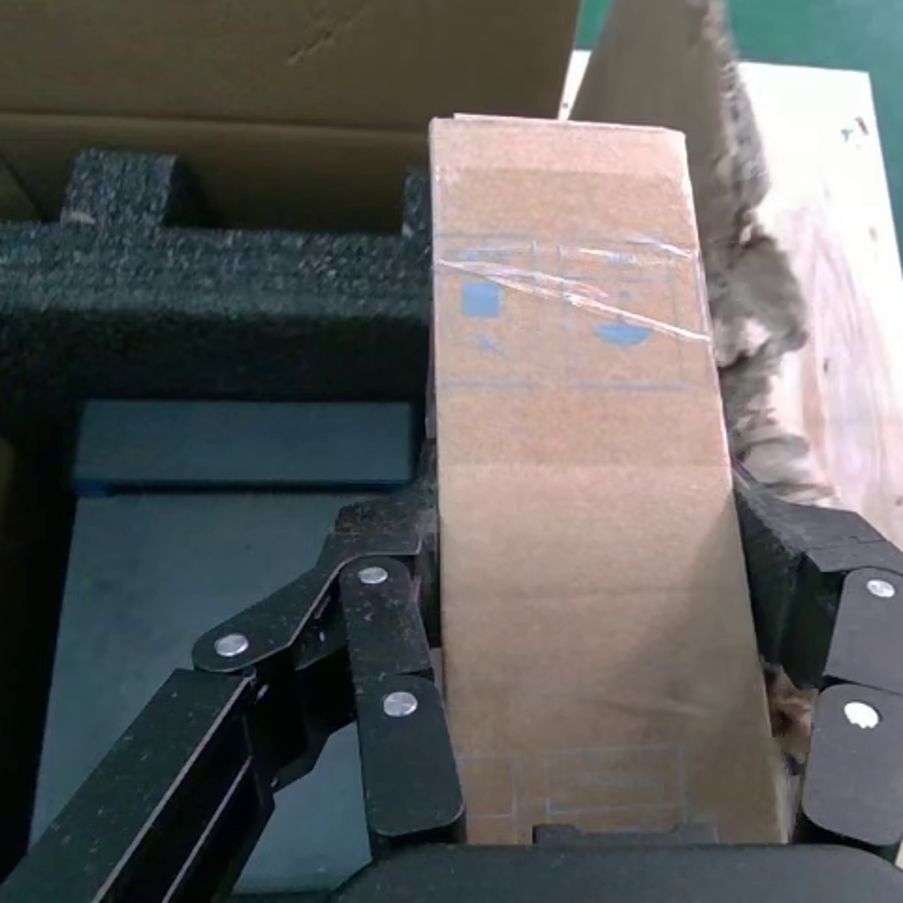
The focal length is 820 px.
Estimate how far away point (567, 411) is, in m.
0.146
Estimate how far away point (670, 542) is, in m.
0.140
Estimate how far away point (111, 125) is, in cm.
32.7
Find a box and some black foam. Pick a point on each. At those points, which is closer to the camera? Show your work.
Box: at (599, 648), depth: about 13.3 cm
Black foam: at (95, 305), depth: about 30.9 cm
Depths: 13.3 < 30.9
Closer to the camera: box
